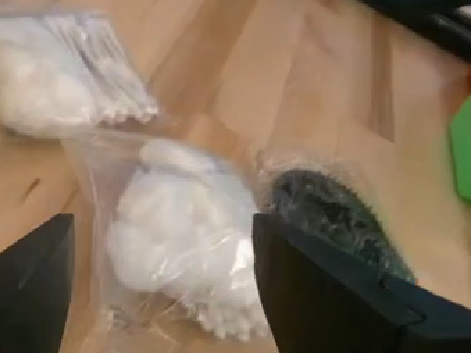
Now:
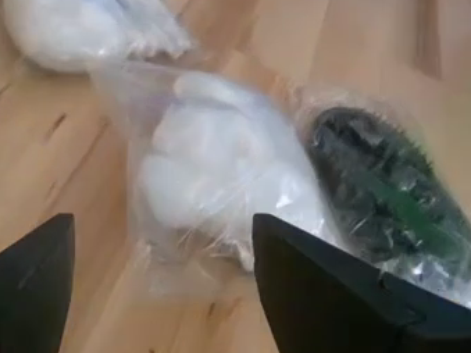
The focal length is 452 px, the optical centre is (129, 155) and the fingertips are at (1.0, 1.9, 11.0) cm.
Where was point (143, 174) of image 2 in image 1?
[108, 240]
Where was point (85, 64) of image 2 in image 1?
[58, 133]
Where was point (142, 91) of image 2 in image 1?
[110, 158]
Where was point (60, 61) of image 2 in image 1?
[34, 130]
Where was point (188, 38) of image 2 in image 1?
[156, 105]
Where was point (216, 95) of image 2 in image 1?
[178, 162]
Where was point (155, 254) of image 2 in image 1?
[117, 319]
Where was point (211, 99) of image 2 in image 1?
[174, 166]
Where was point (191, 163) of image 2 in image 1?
[152, 229]
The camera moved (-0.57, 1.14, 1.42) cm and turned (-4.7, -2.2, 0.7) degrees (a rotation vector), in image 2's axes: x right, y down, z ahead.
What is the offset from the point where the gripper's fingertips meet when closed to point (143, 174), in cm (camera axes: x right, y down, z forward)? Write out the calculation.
In image 1: (108, 240)
Lens distortion: small
Without the rotation = (108, 240) rotated by (4.7, 2.2, -0.7) degrees = (126, 202)
Disparity in y = 202 - 174 = 28 px
Pixels from centre = 202 - 155 = 47 px
Depth = (focal length · move down - pixels from centre · move ahead) / disparity = (452 · 1.14 - 47 · 1.42) / 28 = (515.28 - 66.74) / 28 = 448.54 / 28 = 16.0 cm
Right of the camera = (x - centre x) · depth / focal length = (143 - 129) · 16.0 / 452 = 0.5 cm
Down from the camera = (y - centre y) · depth / focal length = (174 - 155) · 16.0 / 452 = 0.7 cm
From the fingertips = (right, down, depth) - fingertips = (0.5, 0.7, 16.0) - (1.0, 1.9, 11.0) = (-0.5, -1.2, 5.0) cm
Between the fingers? no
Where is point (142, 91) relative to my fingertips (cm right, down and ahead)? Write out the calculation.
In image 1: (110, 158)
Lens distortion: small
Without the rotation = (110, 158) rotated by (4.7, 2.2, -0.7) degrees = (127, 121)
Disparity in y = 121 - 91 = 30 px
Pixels from centre = 121 - 155 = -34 px
Depth = (focal length · move down - pixels from centre · move ahead) / disparity = (452 · 1.14 - (-34) · 1.42) / 30 = (515.28 - (-48.28)) / 30 = 563.56 / 30 = 18.8 cm
Right of the camera = (x - centre x) · depth / focal length = (142 - 129) · 18.8 / 452 = 0.5 cm
Down from the camera = (y - centre y) · depth / focal length = (91 - 155) · 18.8 / 452 = -2.7 cm
From the fingertips = (right, down, depth) - fingertips = (0.5, -2.7, 18.8) - (1.0, 1.9, 11.0) = (-0.5, -4.6, 7.8) cm
Between the fingers? no
